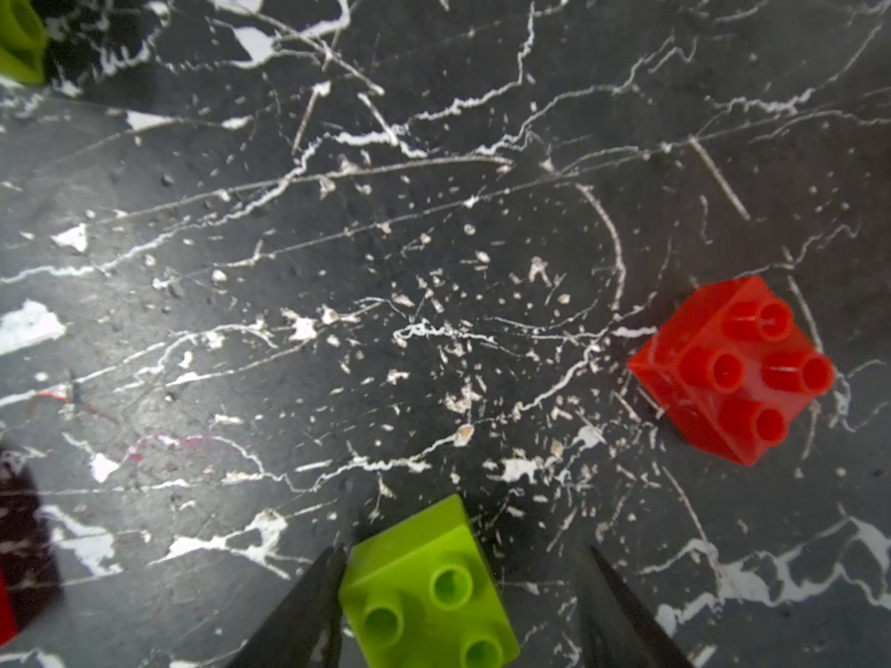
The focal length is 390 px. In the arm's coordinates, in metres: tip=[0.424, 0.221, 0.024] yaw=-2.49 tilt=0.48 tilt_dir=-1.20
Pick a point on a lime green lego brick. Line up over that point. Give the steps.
Lime green lego brick: at (422, 604)
Going straight down, the gripper lands at: (464, 568)
Offset right in the image ≈ -0.011 m
Offset up in the image ≈ -0.001 m
Image right, in the arm's axes = (cos(yaw), sin(yaw)) = (cos(-2.49), sin(-2.49)) = (-0.795, -0.606)
Image up, in the arm's axes = (-sin(yaw), cos(yaw)) = (0.606, -0.795)
Move = offset right · image right + offset up · image up = -0.011 · (-0.795, -0.606) + (-0.001) · (0.606, -0.795) = (0.008, 0.007) m
Target = tip + move = (0.424, 0.221) + (0.008, 0.007) = (0.432, 0.228) m
Distance to move = √(0.008² + 0.007²) = 0.011 m
Lined up before moving (within 0.02 m)? 0.011 < 0.02, so yes
